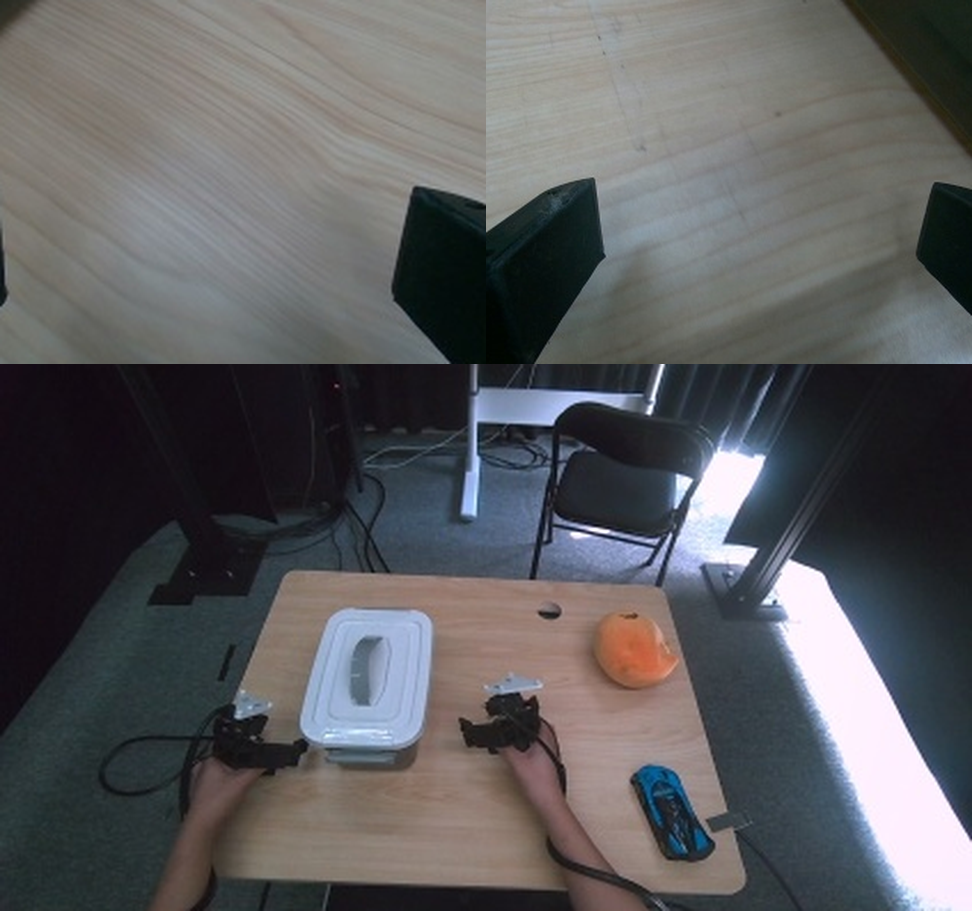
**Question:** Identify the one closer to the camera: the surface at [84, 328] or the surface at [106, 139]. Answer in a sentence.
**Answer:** In the comparison between the surface at [84, 328] and the surface at [106, 139], the closer to the camera is the surface at [84, 328].

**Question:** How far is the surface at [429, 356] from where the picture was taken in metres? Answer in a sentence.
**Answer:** The estimated depth of the surface at [429, 356] from the camera is 0.121 metres.

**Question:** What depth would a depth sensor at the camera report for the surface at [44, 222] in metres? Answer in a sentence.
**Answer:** Looking through the camera, the surface at [44, 222] is about 0.127 metres away.

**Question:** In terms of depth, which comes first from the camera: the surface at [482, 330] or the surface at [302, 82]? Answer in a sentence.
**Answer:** Of the surface at [482, 330] and the surface at [302, 82], the shallower in depth is the surface at [482, 330].

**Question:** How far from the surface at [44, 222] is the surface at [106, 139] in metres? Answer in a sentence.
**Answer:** Going straight from the surface at [106, 139] to the surface at [44, 222] covers 0.031 metres.

